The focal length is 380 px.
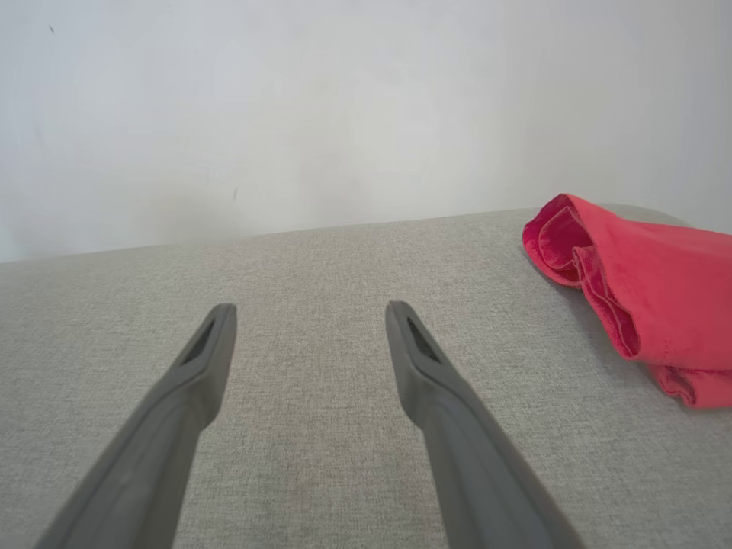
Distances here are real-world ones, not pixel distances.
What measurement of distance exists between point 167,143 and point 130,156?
63mm

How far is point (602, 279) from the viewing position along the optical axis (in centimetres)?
22.1

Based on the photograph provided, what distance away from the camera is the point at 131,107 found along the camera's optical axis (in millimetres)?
478

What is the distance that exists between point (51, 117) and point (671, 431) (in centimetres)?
71.6

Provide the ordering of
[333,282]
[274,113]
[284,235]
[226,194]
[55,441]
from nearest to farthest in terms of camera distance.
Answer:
[55,441], [333,282], [284,235], [274,113], [226,194]

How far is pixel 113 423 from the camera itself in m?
0.18

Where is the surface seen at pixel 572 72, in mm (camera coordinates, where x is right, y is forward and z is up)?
(260, 496, 257)

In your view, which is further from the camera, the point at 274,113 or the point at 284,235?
the point at 274,113

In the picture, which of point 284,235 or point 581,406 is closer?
point 581,406

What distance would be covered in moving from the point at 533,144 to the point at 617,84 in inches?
4.67

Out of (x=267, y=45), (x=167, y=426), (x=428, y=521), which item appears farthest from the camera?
(x=267, y=45)

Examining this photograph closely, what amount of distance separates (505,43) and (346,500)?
52.8 centimetres

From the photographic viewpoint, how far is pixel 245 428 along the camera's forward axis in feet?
0.59

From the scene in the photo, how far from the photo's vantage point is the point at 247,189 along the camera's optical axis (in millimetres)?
548

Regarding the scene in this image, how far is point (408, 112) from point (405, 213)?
0.14 m

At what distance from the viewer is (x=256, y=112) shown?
49.4 centimetres

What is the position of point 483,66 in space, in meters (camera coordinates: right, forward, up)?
(0.147, 0.487, 0.262)

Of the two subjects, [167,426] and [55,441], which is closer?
[167,426]

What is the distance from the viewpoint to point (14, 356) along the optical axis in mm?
230

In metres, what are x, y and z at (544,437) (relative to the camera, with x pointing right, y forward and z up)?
(0.080, 0.176, -0.073)

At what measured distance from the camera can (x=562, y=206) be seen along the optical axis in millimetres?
278

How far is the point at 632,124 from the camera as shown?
534mm

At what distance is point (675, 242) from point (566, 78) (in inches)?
13.89
